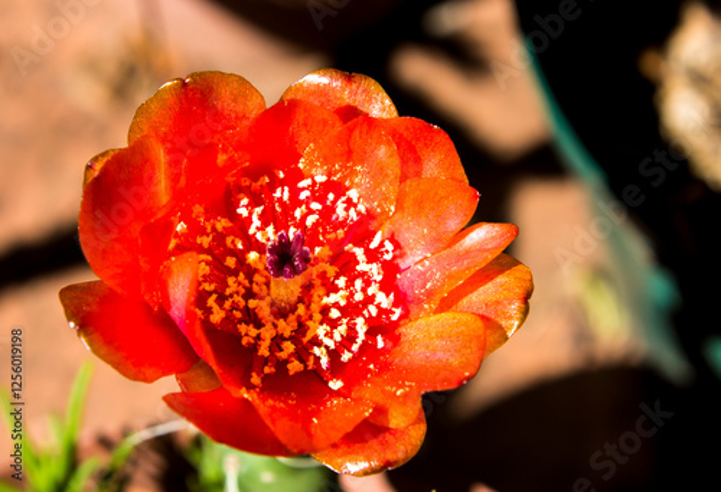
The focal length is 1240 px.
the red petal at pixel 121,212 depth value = 0.15 metres
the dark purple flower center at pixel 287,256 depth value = 0.17 metres
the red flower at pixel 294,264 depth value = 0.17 metres
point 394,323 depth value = 0.17 metres
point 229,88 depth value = 0.16 metres
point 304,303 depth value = 0.18 metres
